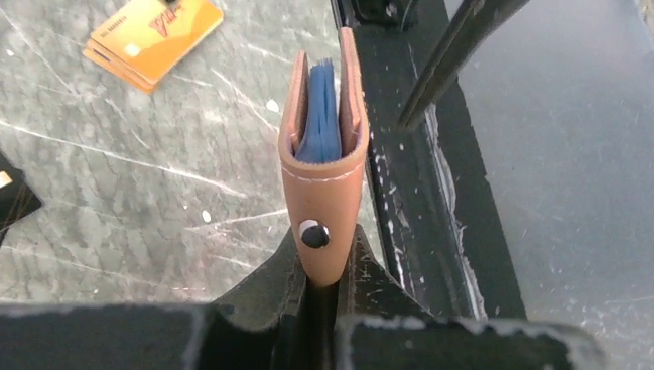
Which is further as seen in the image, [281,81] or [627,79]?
[627,79]

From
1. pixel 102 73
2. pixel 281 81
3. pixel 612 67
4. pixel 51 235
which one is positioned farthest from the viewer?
pixel 612 67

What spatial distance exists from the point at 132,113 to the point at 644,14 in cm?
72.2

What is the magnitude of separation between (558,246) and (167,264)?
1.170ft

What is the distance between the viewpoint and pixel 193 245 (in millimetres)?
308

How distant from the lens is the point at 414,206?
0.377 metres

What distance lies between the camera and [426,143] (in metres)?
0.401

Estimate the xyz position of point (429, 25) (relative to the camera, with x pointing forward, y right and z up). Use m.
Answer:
(0.450, 0.109, 0.168)

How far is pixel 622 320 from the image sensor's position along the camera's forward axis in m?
0.417

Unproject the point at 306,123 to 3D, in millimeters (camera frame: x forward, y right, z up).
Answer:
(93, -4, 13)

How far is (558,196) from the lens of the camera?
1.440 ft

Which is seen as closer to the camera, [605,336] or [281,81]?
[281,81]

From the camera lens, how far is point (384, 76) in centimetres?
40.9

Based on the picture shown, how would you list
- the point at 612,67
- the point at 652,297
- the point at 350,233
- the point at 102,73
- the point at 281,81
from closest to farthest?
the point at 350,233, the point at 102,73, the point at 281,81, the point at 652,297, the point at 612,67

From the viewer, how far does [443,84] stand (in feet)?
0.334

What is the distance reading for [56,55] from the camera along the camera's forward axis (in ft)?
1.037

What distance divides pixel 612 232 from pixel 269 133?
1.241 ft

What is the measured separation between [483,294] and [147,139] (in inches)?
11.69

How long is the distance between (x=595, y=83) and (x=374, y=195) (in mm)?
359

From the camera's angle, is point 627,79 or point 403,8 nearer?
point 403,8

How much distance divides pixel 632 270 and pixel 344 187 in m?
0.495

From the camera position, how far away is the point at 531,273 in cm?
39.5

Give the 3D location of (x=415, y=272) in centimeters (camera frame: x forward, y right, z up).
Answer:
(35.9, 7.4, -7.3)
